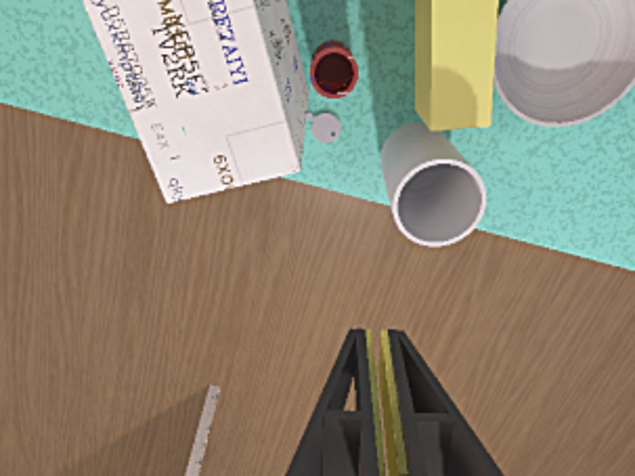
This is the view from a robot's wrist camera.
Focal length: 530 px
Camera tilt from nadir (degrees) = 26
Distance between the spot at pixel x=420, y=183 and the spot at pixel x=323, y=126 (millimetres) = 102
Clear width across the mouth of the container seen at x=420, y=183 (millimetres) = 60
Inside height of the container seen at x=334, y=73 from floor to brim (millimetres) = 51
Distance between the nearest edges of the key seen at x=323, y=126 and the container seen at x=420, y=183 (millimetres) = 40
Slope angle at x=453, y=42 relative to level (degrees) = 0
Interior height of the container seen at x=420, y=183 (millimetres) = 108
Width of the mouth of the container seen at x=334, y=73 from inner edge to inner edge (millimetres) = 29
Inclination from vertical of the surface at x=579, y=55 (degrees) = 89
